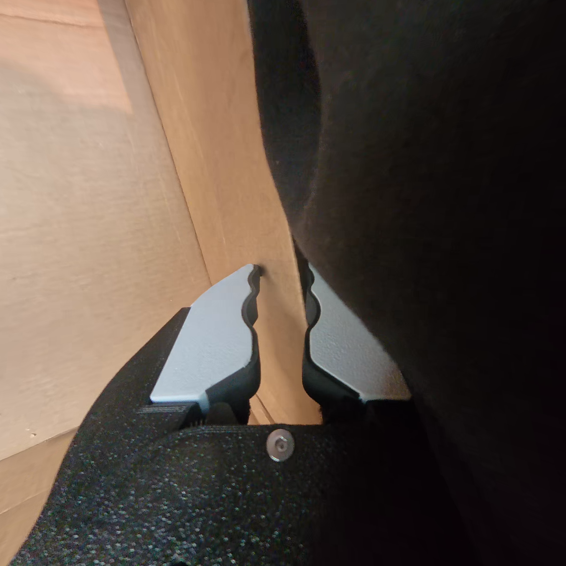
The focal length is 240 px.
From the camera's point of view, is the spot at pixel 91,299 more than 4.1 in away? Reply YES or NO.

YES

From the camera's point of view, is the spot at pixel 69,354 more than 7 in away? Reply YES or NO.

YES

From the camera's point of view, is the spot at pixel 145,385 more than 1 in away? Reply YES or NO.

YES

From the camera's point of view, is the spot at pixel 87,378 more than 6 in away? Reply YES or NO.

YES

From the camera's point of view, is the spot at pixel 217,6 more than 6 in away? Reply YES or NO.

NO

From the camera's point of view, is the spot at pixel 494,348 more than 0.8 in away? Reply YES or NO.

YES

